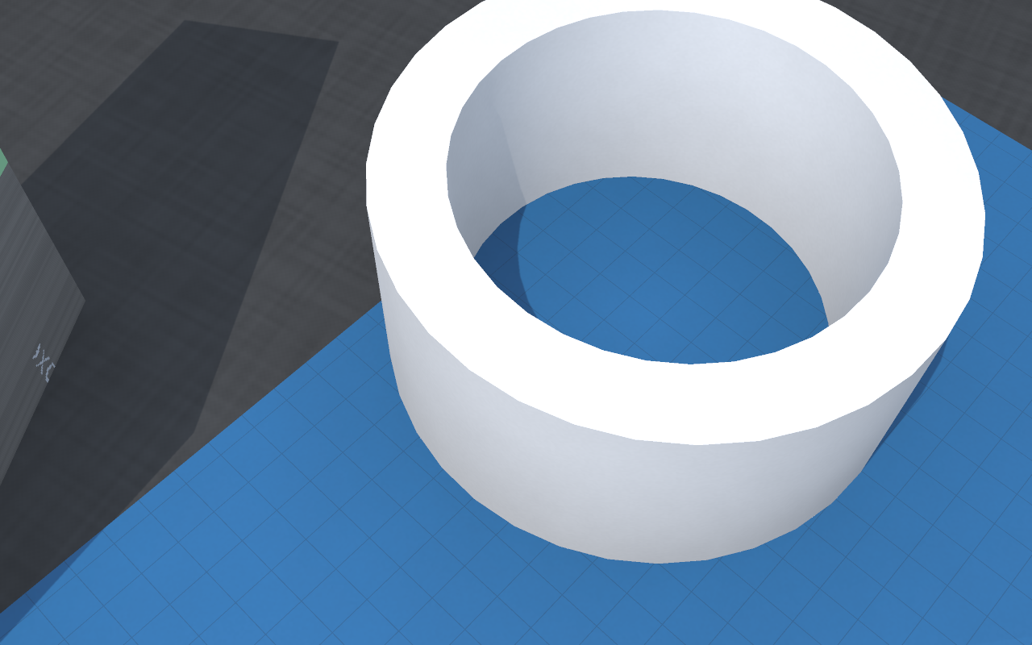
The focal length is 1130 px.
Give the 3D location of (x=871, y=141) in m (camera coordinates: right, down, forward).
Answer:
(0.063, -0.032, 0.199)

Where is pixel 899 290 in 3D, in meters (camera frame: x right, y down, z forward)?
(0.060, -0.005, 0.177)

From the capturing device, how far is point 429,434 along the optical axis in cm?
20.7

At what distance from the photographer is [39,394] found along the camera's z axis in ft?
0.71

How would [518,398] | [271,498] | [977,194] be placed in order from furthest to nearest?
[271,498]
[977,194]
[518,398]

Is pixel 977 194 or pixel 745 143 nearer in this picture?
pixel 977 194

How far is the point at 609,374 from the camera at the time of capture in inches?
6.62

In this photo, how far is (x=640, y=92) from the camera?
8.98 inches

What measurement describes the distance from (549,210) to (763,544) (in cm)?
8.5

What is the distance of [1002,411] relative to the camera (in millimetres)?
220

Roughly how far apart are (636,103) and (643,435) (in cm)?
9.1

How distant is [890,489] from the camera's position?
8.31 inches

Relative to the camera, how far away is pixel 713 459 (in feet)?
0.55

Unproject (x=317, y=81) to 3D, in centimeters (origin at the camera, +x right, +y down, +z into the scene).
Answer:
(-4.7, -5.6, 26.5)

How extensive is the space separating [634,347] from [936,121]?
0.07 m

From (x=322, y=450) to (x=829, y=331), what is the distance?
0.317 feet

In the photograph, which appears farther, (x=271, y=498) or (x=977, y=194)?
(x=271, y=498)

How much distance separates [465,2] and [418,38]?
0.056 ft

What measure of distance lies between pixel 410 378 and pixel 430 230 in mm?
29

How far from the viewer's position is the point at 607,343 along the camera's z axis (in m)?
0.23

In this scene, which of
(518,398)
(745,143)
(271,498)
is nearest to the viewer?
(518,398)

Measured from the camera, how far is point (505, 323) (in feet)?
0.57
